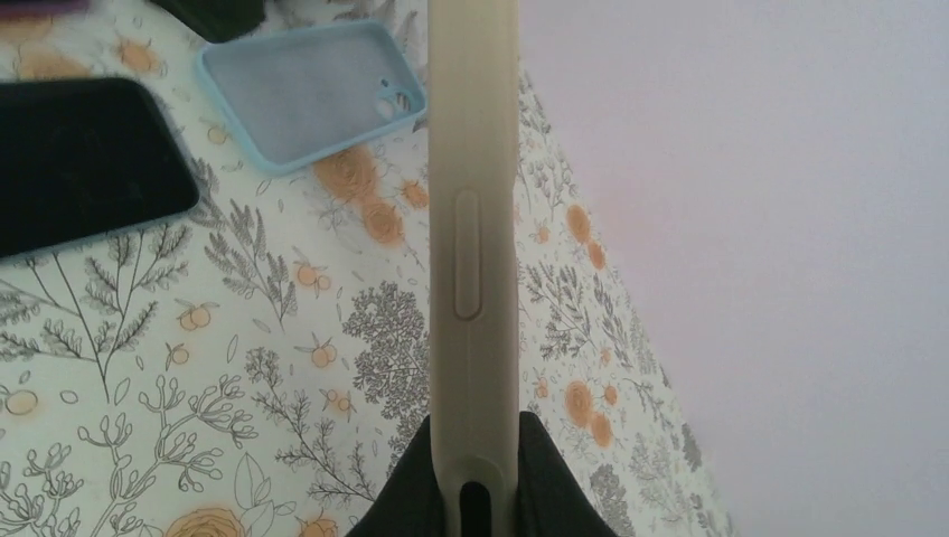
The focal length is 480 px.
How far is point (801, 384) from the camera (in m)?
0.470
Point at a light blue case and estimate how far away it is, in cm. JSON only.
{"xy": [315, 88], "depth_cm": 30.7}
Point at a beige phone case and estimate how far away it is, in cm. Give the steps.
Position in the image: (472, 25)
Edge pixels: (431, 268), (516, 268)
Size in pixels = 516 - 431 = 85 px
Real size ≈ 1.2 cm
Depth = focal length · real size / size in pixels = 480 · 1.2 / 85 = 6.8 cm
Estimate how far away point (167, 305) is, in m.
0.225
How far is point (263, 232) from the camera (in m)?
0.265
